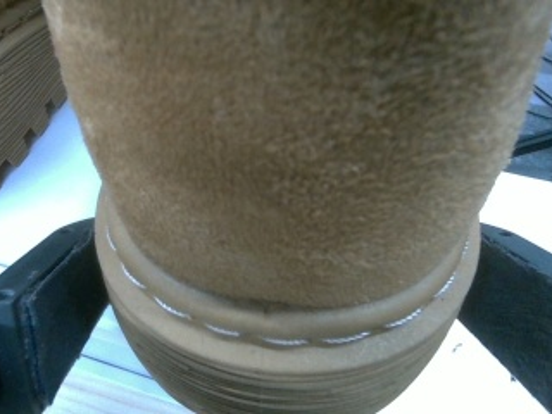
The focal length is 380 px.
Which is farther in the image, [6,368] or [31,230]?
[31,230]

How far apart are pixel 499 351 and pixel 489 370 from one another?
23.8cm

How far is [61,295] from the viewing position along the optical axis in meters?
0.067

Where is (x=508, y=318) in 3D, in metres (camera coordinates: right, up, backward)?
(0.047, -0.023, -0.081)

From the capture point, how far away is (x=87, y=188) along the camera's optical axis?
13.2cm

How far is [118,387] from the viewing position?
24.5cm

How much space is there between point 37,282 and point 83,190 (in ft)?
0.255

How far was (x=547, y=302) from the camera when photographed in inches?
2.87

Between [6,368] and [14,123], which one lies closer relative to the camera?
[6,368]

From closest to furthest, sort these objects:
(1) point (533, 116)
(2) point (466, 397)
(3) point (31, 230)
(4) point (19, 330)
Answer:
(4) point (19, 330) < (3) point (31, 230) < (2) point (466, 397) < (1) point (533, 116)

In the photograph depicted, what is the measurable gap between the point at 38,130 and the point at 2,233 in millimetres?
46

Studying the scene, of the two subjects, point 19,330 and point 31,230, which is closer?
point 19,330

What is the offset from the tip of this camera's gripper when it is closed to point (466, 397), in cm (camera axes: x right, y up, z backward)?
(13.3, -12.5, -15.8)

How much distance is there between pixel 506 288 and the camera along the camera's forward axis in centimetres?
8.1

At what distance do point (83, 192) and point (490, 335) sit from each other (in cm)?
13.0

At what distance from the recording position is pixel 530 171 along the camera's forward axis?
130.6cm

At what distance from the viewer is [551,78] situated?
160.8 cm

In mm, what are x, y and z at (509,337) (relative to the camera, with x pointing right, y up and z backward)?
(47, -27, -81)

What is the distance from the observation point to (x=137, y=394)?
0.244 meters

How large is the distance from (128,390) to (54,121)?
187 millimetres

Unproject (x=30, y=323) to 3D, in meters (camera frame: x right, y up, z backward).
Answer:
(-0.041, -0.019, -0.059)

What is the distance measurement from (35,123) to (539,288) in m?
0.163

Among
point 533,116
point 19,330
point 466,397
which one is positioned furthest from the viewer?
point 533,116

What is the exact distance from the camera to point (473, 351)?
0.285 metres

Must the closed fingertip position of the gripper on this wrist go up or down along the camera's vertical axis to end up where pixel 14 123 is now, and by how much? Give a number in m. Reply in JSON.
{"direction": "up", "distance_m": 0.037}

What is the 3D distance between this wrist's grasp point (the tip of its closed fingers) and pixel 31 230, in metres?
0.081

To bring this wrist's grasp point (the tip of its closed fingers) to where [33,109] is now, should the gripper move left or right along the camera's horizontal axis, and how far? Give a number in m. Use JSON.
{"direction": "left", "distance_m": 0.091}
